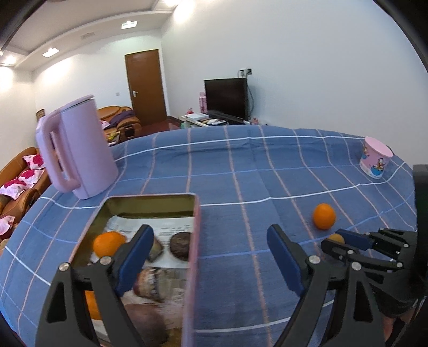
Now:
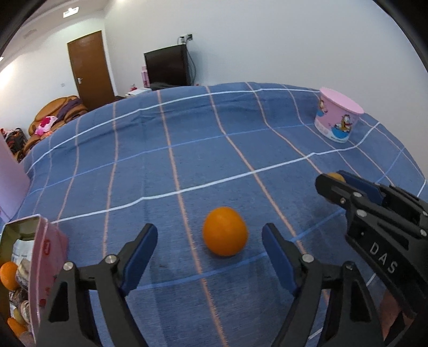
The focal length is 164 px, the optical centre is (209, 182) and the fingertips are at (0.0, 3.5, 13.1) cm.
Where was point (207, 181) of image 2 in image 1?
[305, 193]
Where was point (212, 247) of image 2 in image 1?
[320, 225]
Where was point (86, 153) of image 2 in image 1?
[199, 160]
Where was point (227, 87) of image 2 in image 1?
[305, 132]
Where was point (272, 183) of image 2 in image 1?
[339, 198]
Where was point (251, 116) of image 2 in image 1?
[321, 156]
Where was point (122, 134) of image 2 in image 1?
[234, 153]
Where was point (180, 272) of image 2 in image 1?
[303, 238]
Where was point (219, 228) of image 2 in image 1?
[325, 212]
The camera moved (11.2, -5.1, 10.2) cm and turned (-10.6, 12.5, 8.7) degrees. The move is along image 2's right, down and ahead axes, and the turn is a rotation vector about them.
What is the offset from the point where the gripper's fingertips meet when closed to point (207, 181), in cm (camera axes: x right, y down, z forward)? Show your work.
Same point in image 1: (305, 193)
Lens distortion: too large to triangulate
Estimated depth ≈ 18.4 cm
Right of the camera = (x - centre x) × depth / focal length = (207 - 209) × 18.4 / 164 = -0.2 cm
Down from the camera = (y - centre y) × depth / focal length = (181 - 182) × 18.4 / 164 = -0.1 cm
Offset = (right, down, depth) - fingertips = (-0.2, -0.1, 18.4) - (0.0, 3.5, 13.1) = (-0.2, -3.6, 5.3) cm
Between the fingers? no
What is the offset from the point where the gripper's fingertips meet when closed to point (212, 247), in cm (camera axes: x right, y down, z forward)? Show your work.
Same point in image 1: (320, 225)
Lens distortion: significant, but it mostly cancels in the depth
Without the rotation = (320, 225) rotated by (10.6, -12.5, -8.7) degrees = (275, 178)
Disparity in y = 178 - 247 = -69 px
Pixels from centre = 178 - 182 = -4 px
Depth = (focal length × move down - pixels from centre × move ahead) / disparity = (164 × (-5.1) - (-4) × 10.2) / (-69) = (-836.4 - (-40.8)) / (-69) = -795.6 / (-69) = 11.5 cm
Right of the camera ≈ 0.3 cm
Down from the camera ≈ 4.8 cm
Offset = (right, down, depth) - fingertips = (0.3, 4.8, 11.5) - (0.0, 3.5, 13.1) = (0.3, 1.3, -1.6) cm
Between the fingers? yes
